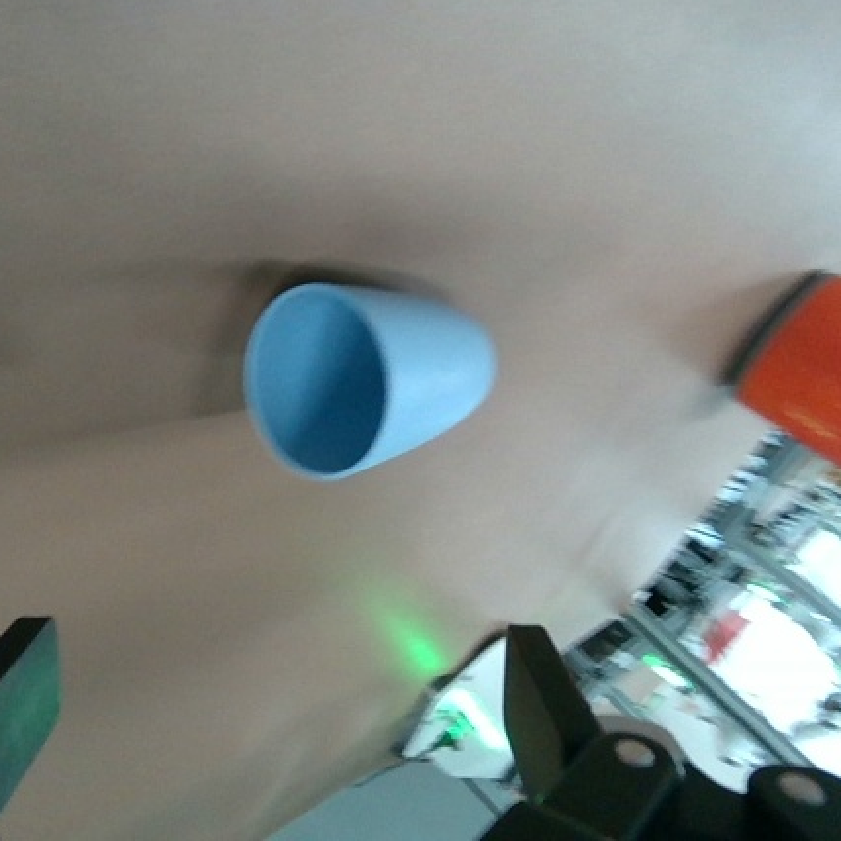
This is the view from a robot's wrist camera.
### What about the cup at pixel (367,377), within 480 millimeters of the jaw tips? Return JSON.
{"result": true}

